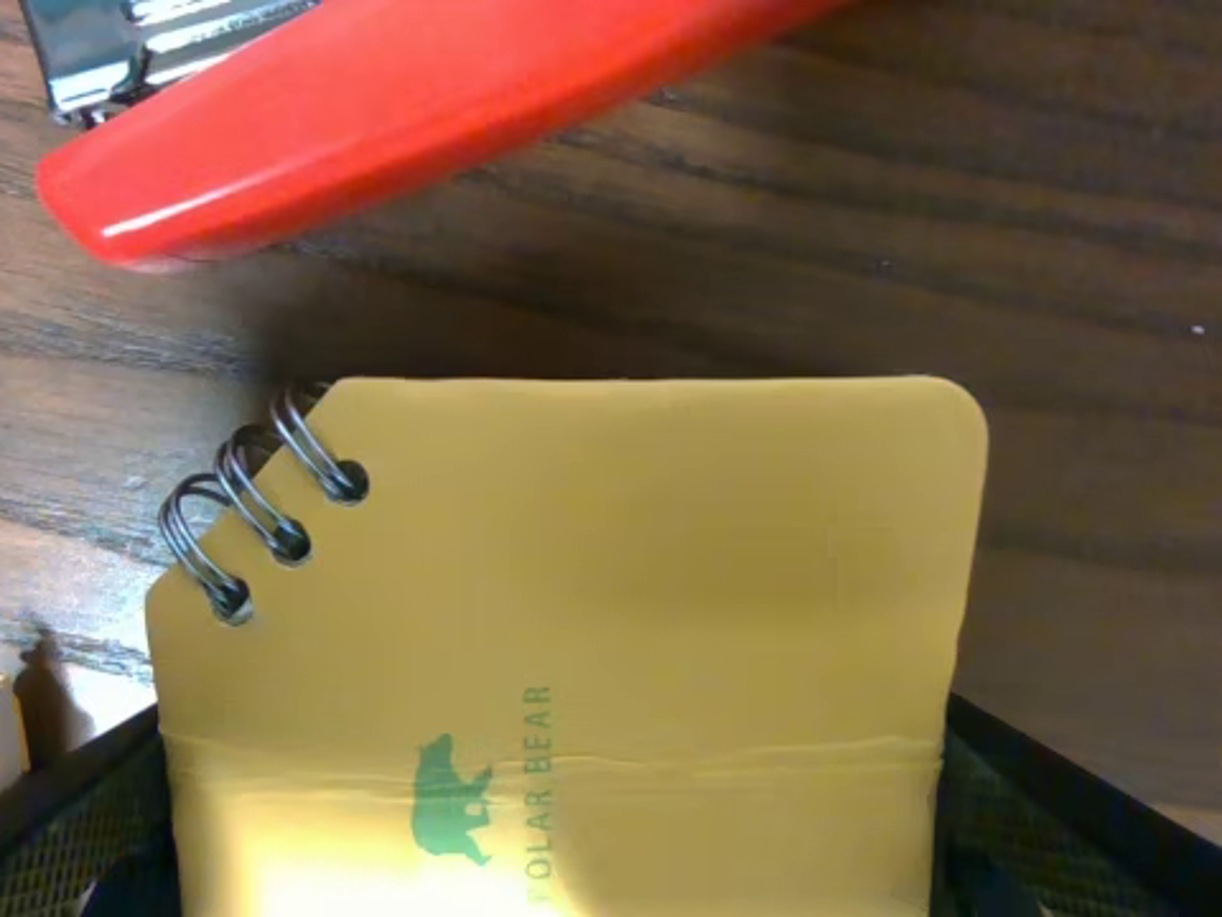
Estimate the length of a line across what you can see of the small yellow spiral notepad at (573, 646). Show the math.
True size: about 7.3 cm
Opposite edges: (151, 648), (953, 645)
Size in the image = sqrt((953 - 151)^2 + (648 - 645)^2) = 802 px
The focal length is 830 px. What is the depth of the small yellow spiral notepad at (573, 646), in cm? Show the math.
Depth = focal length * true size / size in the image = 830 * 7.3 / 802 = 7.6 cm
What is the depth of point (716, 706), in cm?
7.5
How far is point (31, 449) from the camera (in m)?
0.093
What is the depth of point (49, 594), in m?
0.096
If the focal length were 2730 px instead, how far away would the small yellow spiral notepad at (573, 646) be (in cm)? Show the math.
Depth = focal length * true size / size in the image = 2730 * 7.3 / 802 = 24.8 cm
